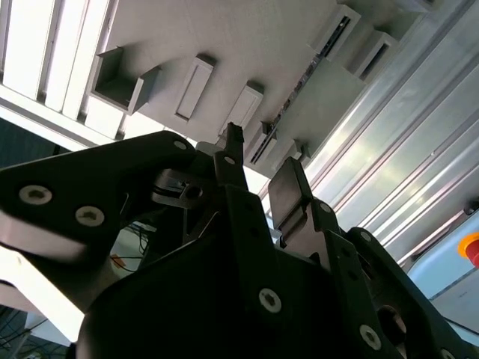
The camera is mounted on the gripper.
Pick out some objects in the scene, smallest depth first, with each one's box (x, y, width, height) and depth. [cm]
- gray rectangular block: [311, 4, 50, 56], 20.5 cm
- gray rectangular block: [347, 31, 50, 52], 21.3 cm
- gray rectangular block: [174, 56, 42, 64], 24.8 cm
- gray open box: [90, 47, 70, 68], 25.1 cm
- gray rectangular block: [219, 82, 44, 53], 25.1 cm
- gray rectangular block: [245, 122, 32, 43], 26.0 cm
- gray rectangular block: [272, 140, 30, 31], 27.5 cm
- red emergency stop button: [458, 233, 21, 35], 29.2 cm

